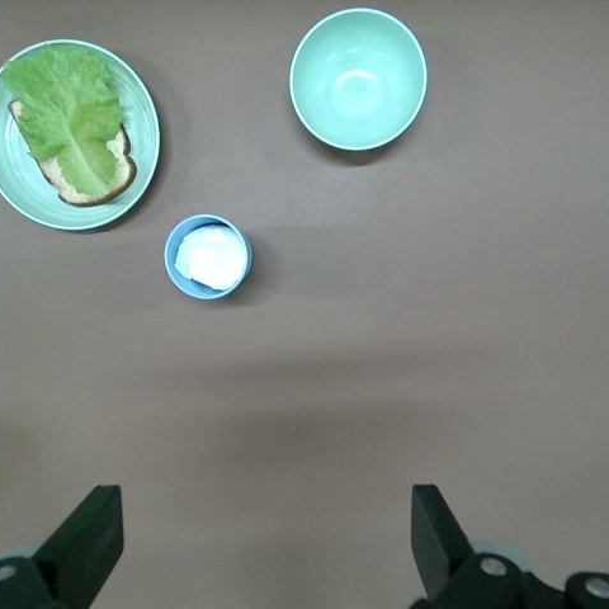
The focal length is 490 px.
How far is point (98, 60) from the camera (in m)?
0.513
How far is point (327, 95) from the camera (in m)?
0.525
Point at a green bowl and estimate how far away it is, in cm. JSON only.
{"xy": [359, 72], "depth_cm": 52.2}
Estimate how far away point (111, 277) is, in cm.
56.9
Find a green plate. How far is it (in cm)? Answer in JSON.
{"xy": [18, 178], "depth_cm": 54.5}
